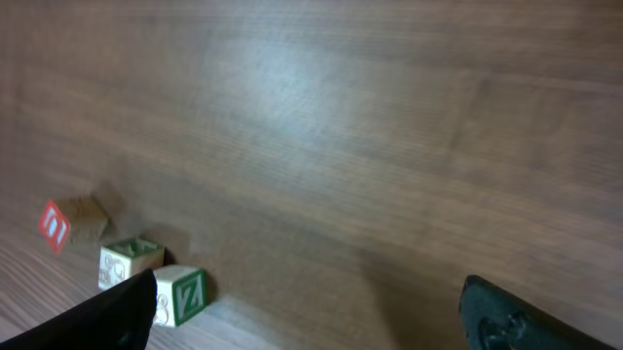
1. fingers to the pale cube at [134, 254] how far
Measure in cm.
17.4 cm
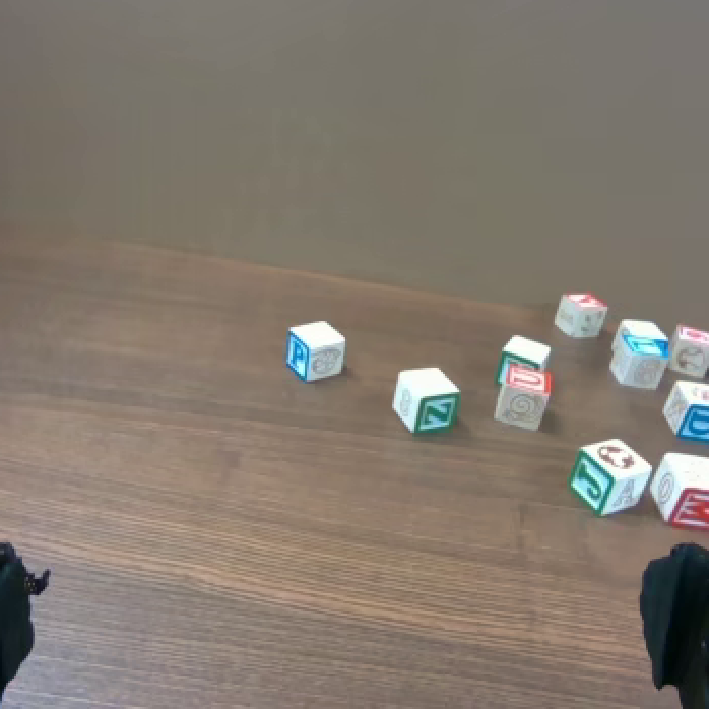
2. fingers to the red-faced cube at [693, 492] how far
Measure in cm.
34.3 cm
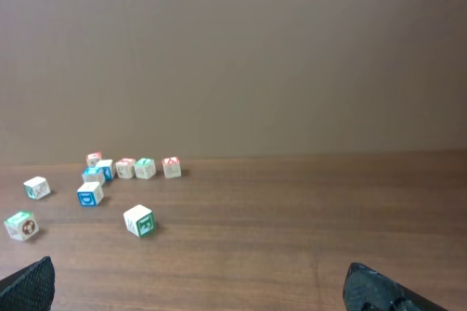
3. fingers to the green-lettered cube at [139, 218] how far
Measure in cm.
32.9 cm
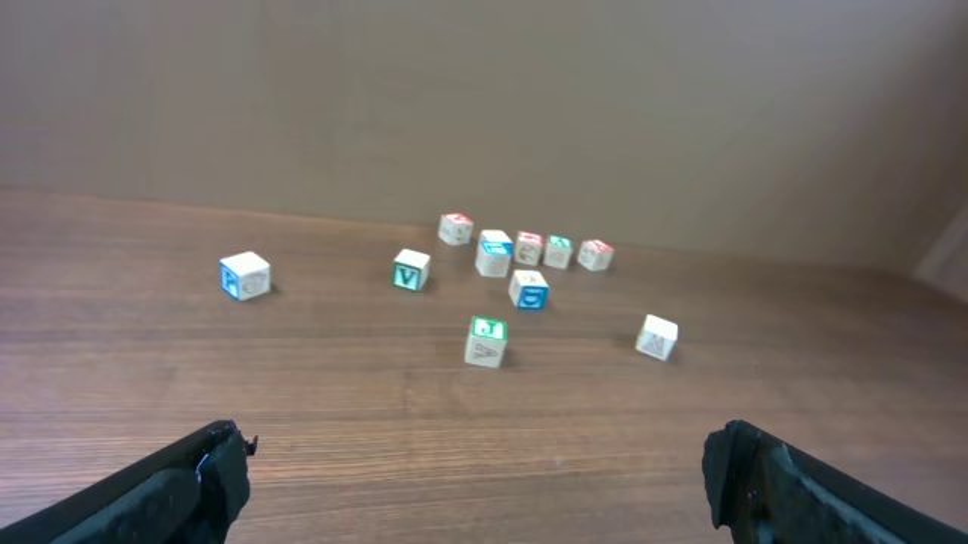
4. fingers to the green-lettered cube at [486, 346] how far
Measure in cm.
31.9 cm
